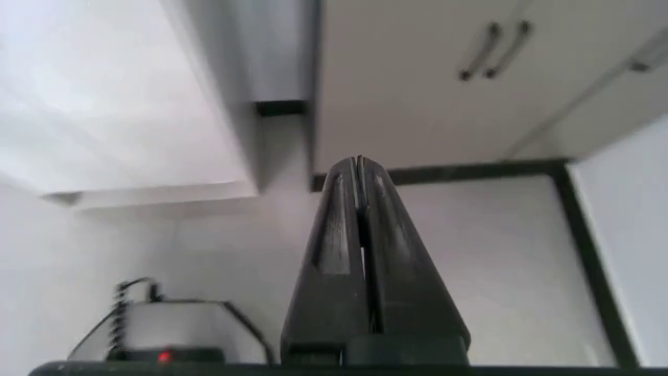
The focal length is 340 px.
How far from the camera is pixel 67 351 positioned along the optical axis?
35.54 inches

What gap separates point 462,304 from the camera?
1046 mm

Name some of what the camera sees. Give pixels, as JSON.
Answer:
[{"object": "floor", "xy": [501, 260]}]
